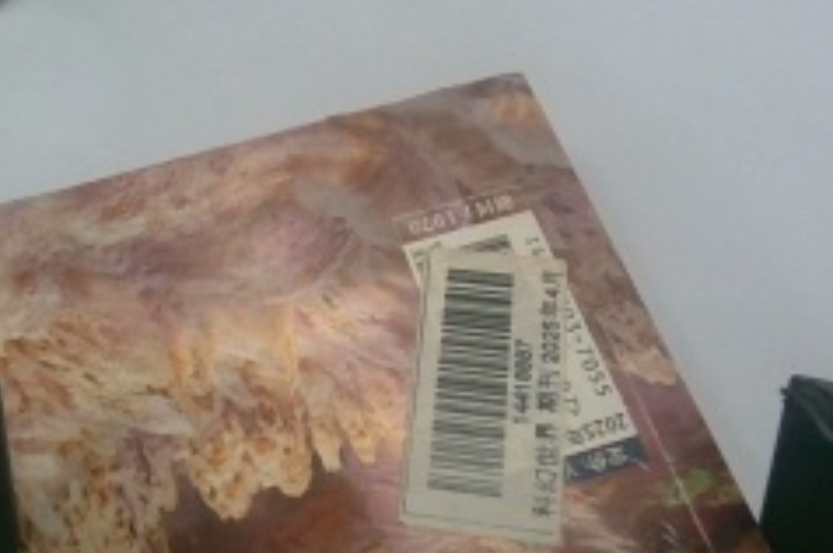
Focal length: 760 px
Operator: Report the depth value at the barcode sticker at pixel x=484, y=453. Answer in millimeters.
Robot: approximately 90 mm
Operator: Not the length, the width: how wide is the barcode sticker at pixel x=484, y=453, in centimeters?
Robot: approximately 1.7 cm
